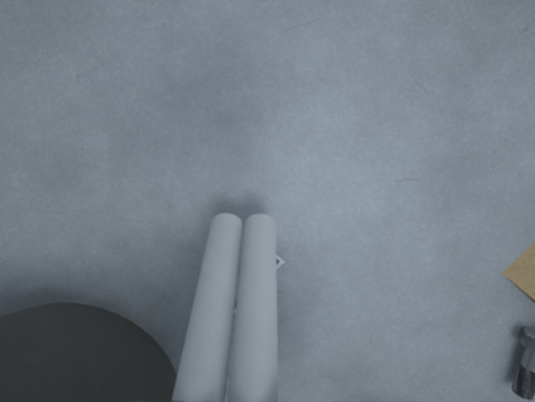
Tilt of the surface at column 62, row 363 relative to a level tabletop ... 86 deg
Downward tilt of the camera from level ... 78 deg
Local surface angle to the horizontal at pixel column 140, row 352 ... 75 deg
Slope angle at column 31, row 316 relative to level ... 77 deg
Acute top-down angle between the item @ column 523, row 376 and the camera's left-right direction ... 84 deg
